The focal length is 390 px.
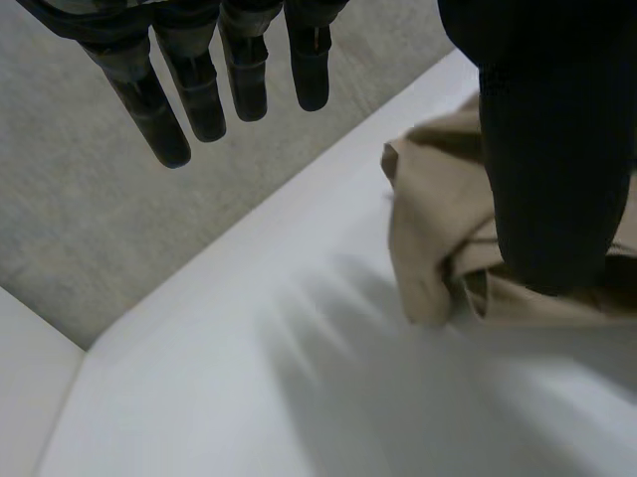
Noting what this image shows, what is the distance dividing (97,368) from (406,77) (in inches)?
24.47

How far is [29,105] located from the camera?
1.583ft

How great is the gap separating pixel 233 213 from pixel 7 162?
0.29 metres

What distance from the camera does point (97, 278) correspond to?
0.56 meters

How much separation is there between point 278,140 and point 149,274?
0.28 m

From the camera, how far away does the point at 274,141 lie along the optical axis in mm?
591

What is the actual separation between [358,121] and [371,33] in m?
0.13

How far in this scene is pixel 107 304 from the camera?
57.0cm

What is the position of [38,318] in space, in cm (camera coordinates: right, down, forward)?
(-39.0, 10.7, 53.6)

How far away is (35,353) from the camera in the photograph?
487 millimetres

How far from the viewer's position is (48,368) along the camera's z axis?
1.595ft

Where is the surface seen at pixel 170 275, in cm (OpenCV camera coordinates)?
(-22.4, 5.1, 58.8)

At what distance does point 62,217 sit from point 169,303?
0.612 ft

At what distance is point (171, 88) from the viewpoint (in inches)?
20.73

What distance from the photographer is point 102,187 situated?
53.0 centimetres

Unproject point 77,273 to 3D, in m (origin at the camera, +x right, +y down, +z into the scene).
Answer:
(-0.341, 0.045, 0.547)

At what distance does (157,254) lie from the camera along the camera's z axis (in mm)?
576

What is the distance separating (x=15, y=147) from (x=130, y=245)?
18.3 cm
